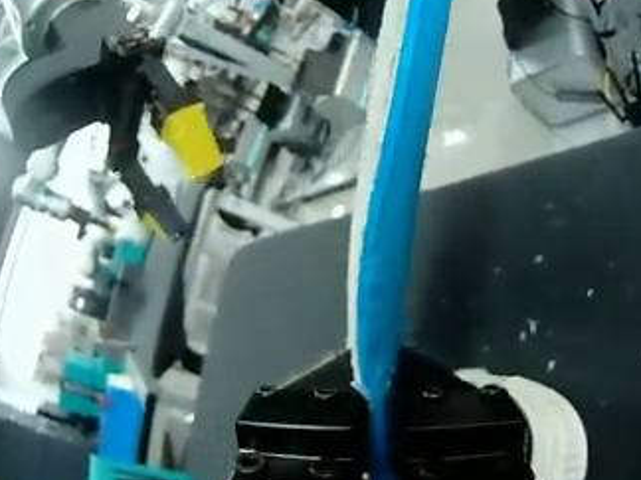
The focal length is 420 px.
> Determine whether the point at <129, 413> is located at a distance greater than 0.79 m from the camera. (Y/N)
Y
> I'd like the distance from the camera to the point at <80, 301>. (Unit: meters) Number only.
4.81
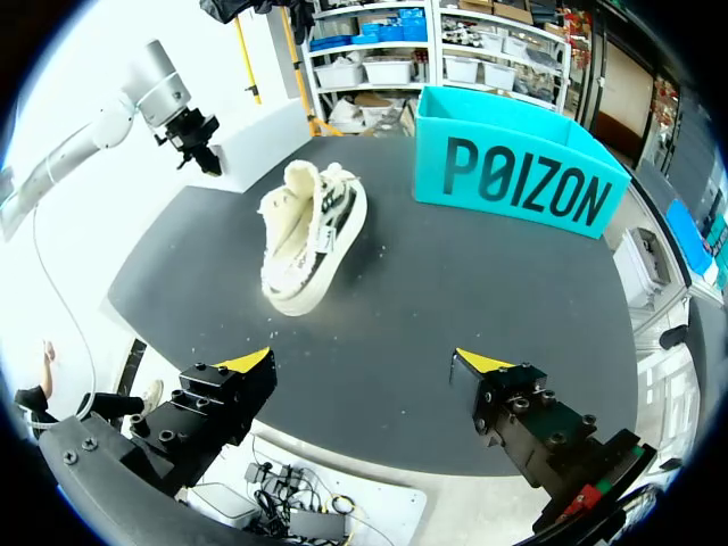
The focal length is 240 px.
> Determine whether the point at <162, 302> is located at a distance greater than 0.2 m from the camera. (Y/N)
Y
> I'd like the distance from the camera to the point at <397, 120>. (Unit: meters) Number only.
1.55
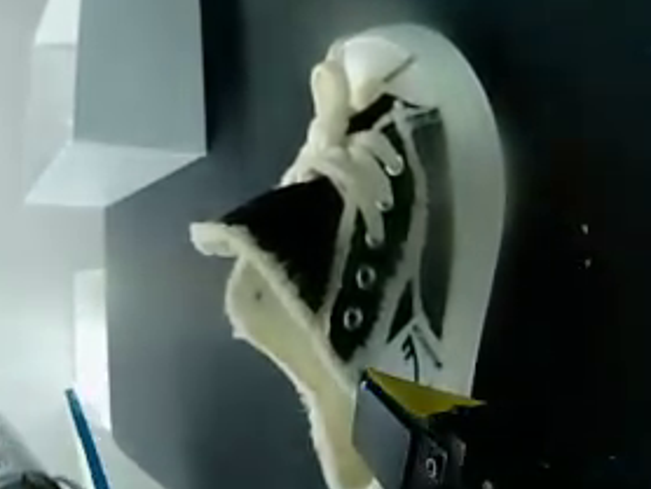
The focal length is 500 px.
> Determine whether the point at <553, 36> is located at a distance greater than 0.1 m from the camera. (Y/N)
Y
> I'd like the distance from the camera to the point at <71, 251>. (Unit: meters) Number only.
1.45
